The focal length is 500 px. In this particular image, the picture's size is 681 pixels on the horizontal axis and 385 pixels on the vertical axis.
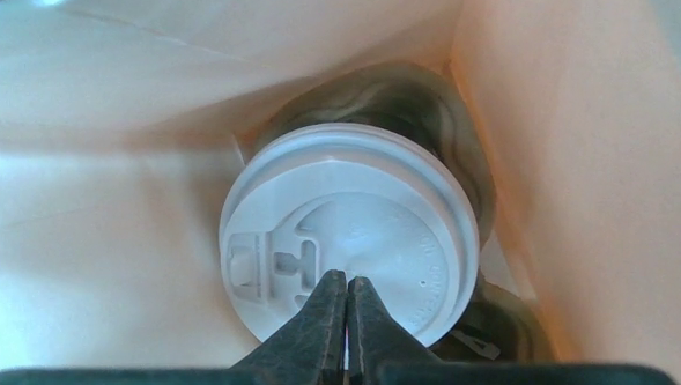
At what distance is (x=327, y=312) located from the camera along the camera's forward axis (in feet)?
0.361

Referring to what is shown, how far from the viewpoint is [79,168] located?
0.247 metres

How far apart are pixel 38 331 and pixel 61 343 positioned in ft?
0.039

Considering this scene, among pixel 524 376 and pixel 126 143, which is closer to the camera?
pixel 524 376

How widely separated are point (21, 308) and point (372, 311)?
0.195 metres

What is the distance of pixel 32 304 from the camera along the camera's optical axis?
9.03 inches

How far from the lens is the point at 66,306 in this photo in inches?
9.11

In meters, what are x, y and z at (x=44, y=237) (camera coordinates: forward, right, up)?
(0.238, -0.140, -0.022)

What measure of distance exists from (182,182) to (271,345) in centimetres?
18.4

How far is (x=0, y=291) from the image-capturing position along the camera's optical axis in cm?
22.7

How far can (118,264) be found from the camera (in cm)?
24.2

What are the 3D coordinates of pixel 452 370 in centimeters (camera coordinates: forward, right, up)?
(3.4, 0.8, -1.2)

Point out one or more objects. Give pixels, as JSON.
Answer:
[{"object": "white-lidded takeout coffee cup", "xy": [363, 204]}]

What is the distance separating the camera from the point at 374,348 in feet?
0.291

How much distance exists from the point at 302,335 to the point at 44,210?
197 millimetres

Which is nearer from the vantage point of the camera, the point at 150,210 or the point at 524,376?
the point at 524,376

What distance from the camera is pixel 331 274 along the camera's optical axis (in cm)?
14.5
